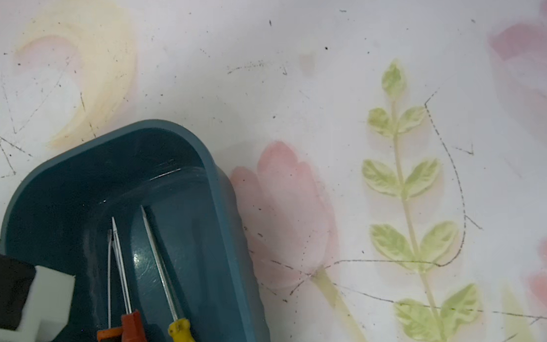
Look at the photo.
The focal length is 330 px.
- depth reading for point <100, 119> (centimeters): 31.7
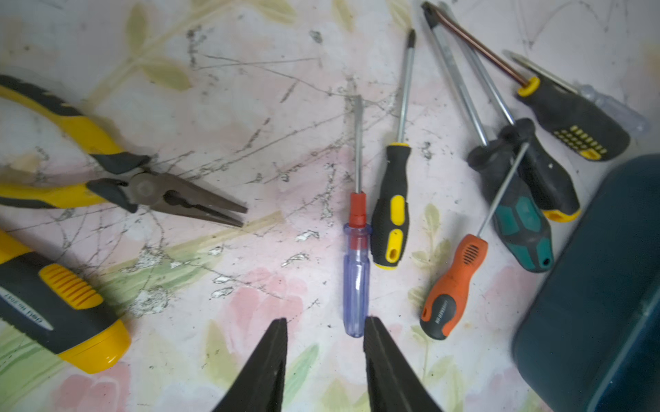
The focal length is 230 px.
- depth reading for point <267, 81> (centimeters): 15.5
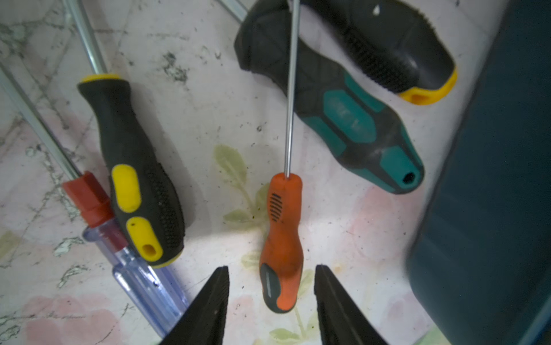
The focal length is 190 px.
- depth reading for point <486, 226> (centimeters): 9.4
